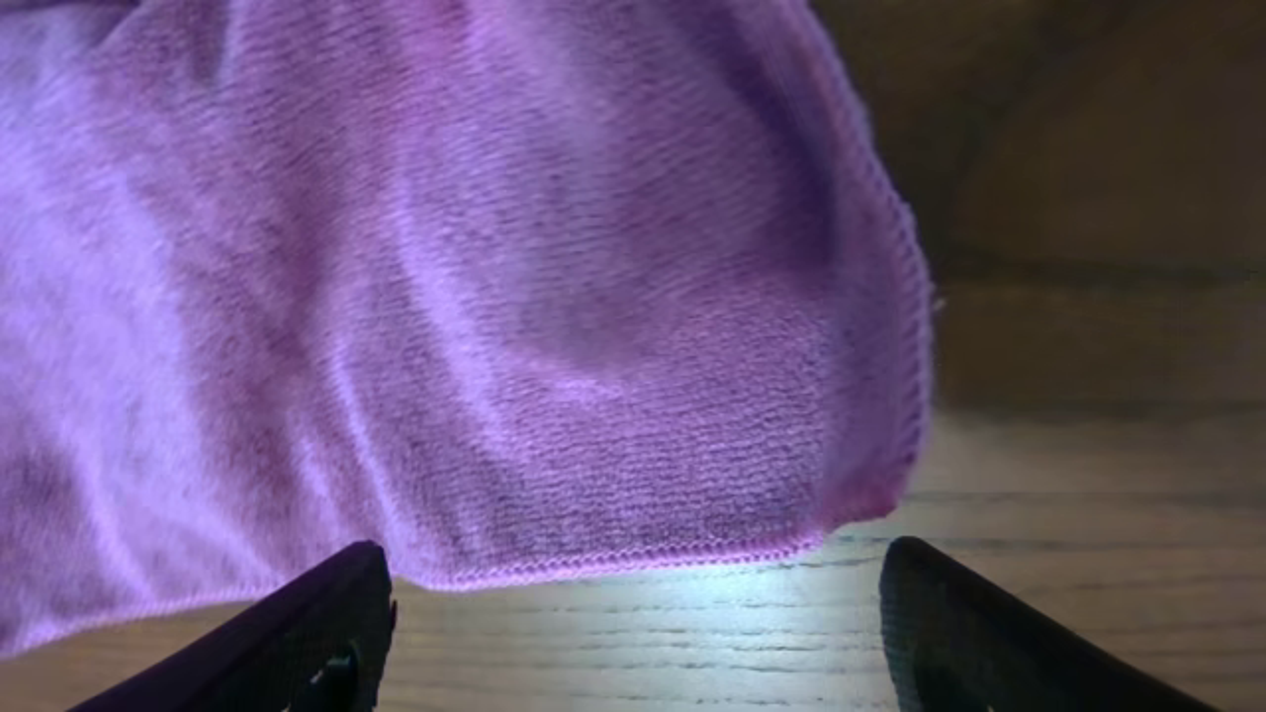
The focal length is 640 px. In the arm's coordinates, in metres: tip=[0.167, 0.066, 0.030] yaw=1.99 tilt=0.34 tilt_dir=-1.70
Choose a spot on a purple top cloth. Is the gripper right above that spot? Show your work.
Purple top cloth: at (463, 279)
Going straight down, the gripper lands at: (683, 476)
Offset right in the image ≈ -0.048 m
Offset up in the image ≈ 0.039 m
Image right, in the arm's axes = (cos(yaw), sin(yaw)) = (cos(1.99), sin(1.99)) = (-0.407, 0.913)
Image up, in the arm's axes = (-sin(yaw), cos(yaw)) = (-0.913, -0.407)
Move = offset right · image right + offset up · image up = -0.048 · (-0.407, 0.913) + 0.039 · (-0.913, -0.407) = (-0.016, -0.060) m
Goal = tip + move = (0.167, 0.066) + (-0.016, -0.060) = (0.151, 0.006) m
Length of the move = √((-0.016)² + (-0.060)²) = 0.062 m
Lined up (within 0.02 m)? 0.062 ≥ 0.02, so no
